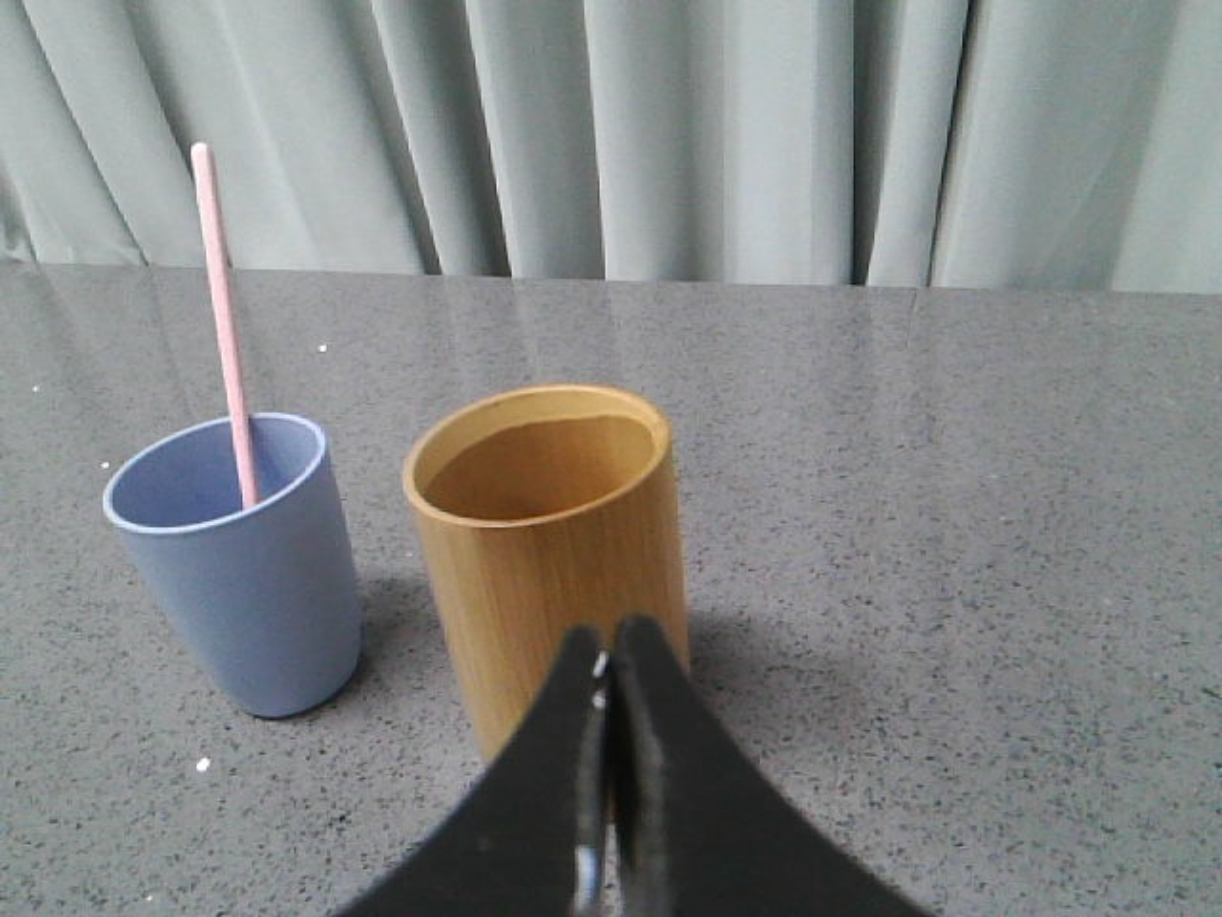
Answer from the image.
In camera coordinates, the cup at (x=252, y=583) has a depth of 13.0 inches.
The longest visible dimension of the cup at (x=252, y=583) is 4.7 inches.
